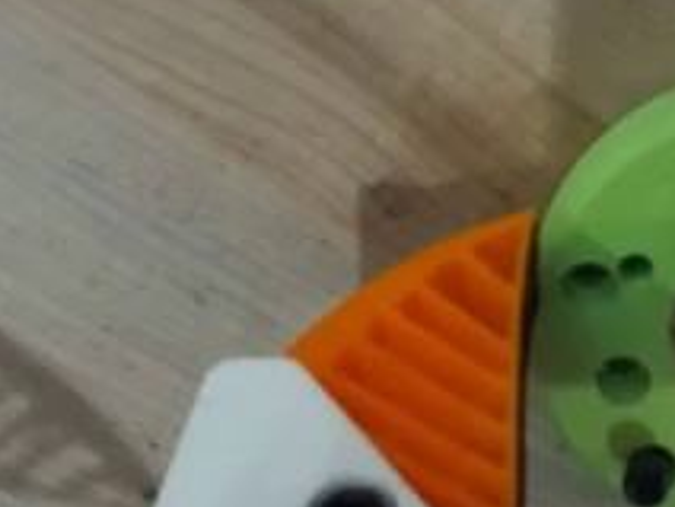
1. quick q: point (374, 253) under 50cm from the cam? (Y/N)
Y
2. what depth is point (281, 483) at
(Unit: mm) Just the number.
142
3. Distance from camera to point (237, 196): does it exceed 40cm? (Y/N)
N
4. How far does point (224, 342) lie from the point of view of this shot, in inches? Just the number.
9.4
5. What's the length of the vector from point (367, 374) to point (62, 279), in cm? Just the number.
9.5
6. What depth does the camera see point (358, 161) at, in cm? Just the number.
21.8
